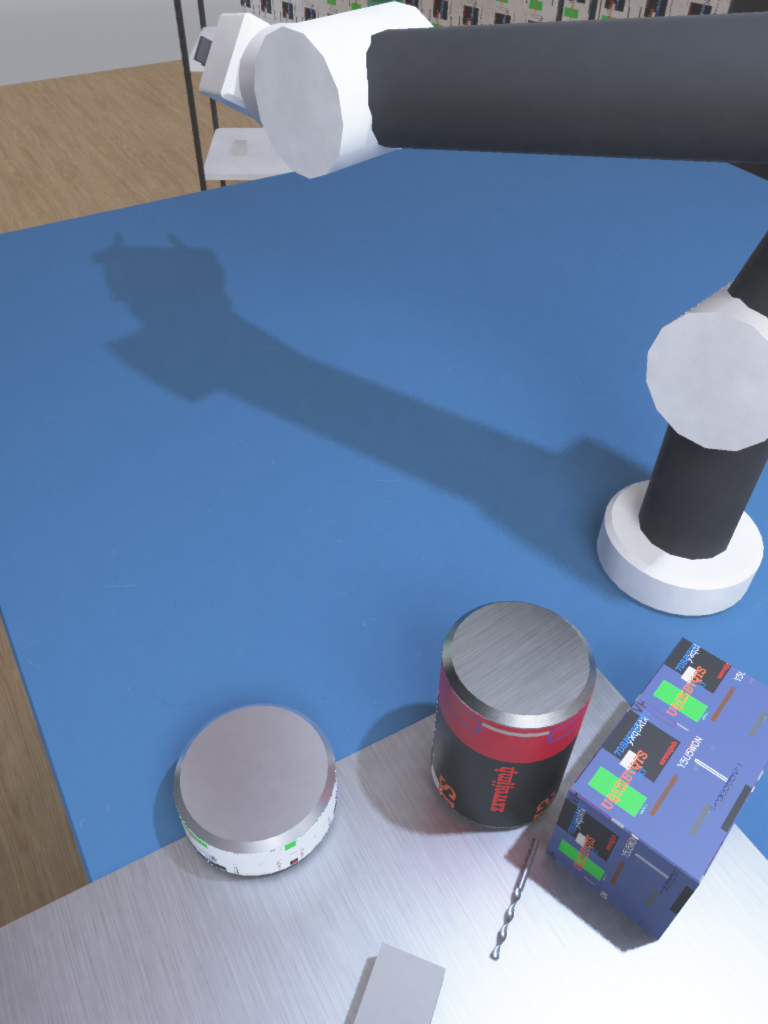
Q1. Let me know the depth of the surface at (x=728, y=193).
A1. Looks like 1.049 metres.

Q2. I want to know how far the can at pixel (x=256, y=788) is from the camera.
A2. Close to 0.415 metres.

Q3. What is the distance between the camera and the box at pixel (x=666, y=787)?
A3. Somewhere near 0.379 metres.

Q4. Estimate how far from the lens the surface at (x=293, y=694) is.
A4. The depth is 0.498 metres.

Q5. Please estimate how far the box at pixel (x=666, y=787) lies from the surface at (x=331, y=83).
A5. roughly 0.407 metres

